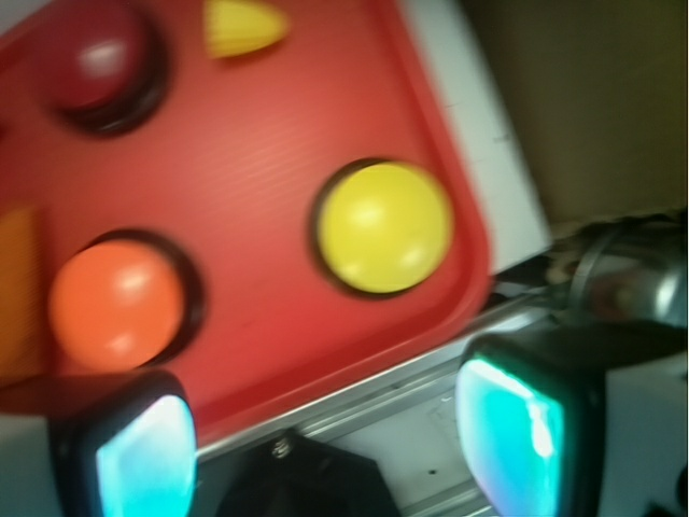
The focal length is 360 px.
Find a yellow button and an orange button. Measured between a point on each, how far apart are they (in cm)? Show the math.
Yellow button: pixel (383, 237), depth ~ 18.8 cm
Orange button: pixel (115, 304), depth ~ 18.3 cm
Difference in the image plane ~ 14.6 cm
Depth difference = 18.8 - 18.3 = 0.5 cm
Total distance = sqrt(difference in the image plane**2 + depth difference**2) = sqrt(14.6**2 + 0.5**2) = 14.6 cm
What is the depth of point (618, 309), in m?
0.194
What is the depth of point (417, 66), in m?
0.210
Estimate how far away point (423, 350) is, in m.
0.221
